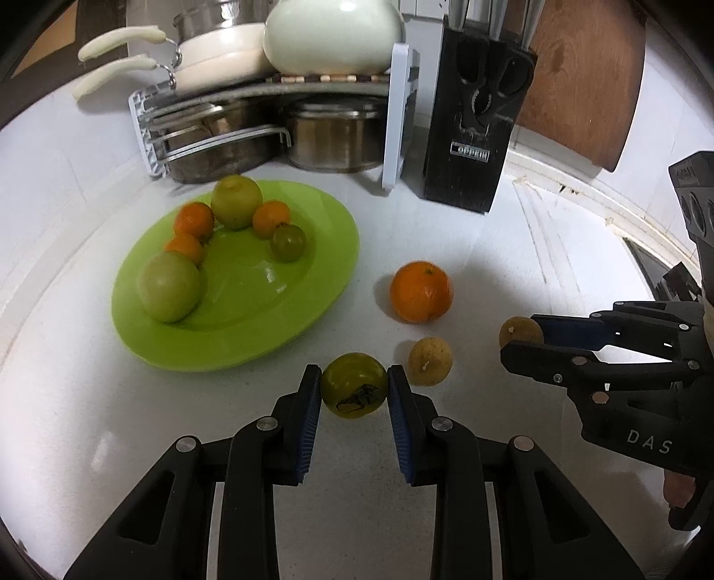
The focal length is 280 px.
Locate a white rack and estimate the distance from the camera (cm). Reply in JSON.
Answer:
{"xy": [397, 116], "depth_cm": 20.6}

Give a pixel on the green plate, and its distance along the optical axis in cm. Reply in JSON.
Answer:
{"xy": [250, 329], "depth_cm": 16.1}

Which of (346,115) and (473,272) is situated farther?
(346,115)

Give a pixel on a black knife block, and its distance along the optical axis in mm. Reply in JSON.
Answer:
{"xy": [473, 134], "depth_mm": 222}

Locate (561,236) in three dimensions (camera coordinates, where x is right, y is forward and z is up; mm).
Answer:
(268, 274, 85)

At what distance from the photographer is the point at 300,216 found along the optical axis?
24.1cm

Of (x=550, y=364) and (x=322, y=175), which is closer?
(x=550, y=364)

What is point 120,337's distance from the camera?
5.58 inches

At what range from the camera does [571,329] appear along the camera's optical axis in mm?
121

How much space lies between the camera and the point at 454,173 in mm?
256

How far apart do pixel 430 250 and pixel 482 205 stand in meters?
0.10

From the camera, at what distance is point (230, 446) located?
6.9cm

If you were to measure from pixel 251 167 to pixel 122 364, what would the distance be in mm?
302

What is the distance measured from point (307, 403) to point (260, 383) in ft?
0.26

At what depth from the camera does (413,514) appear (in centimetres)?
10.8

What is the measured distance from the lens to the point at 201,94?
8.71 inches

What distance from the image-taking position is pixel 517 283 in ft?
0.70

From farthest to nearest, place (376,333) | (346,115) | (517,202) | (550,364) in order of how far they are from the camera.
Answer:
(517,202), (346,115), (376,333), (550,364)

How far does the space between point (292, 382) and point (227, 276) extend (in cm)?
10.3

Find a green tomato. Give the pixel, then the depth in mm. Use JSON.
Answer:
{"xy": [354, 384], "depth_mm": 105}

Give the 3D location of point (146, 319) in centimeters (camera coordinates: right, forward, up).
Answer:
(-15.2, 15.9, -1.2)
